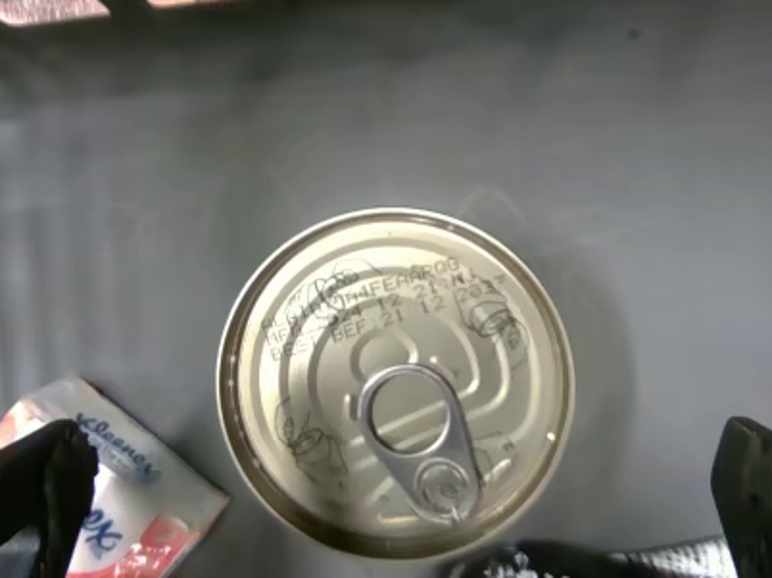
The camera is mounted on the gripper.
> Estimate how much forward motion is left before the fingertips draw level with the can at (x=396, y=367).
roughly 0.037 meters
